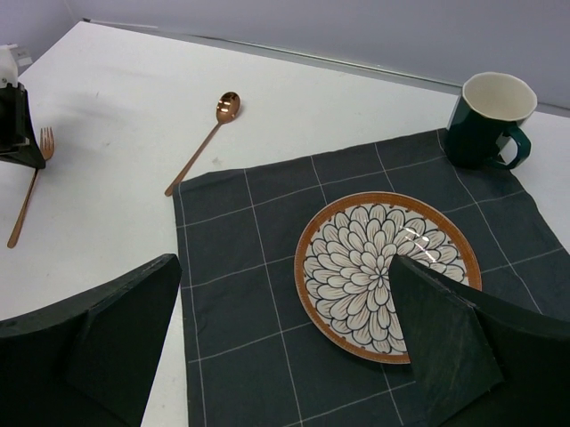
is the camera less than 20 centimeters away from the surface at (85, 213)
Return a boolean. -> False
Is a plate visible? Return a boolean. -> True
Depth of the surface at (137, 172) from the viewer in centimeters? Use a full sentence. -> The surface at (137, 172) sits 53.5 centimeters from the camera.
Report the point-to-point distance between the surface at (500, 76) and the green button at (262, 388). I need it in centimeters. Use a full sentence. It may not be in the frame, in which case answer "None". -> None
